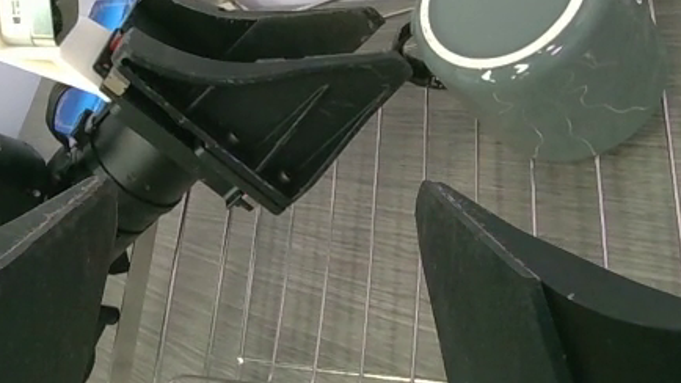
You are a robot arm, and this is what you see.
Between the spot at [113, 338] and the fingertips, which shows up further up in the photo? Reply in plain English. The fingertips are further up in the photo.
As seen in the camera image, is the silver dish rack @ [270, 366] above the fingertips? Nope.
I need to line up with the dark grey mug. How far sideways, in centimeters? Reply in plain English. About 10.1 centimetres to the right.
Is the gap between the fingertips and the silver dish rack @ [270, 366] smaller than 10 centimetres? Nope
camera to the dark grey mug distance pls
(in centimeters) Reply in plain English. 23.4 centimetres, roughly.
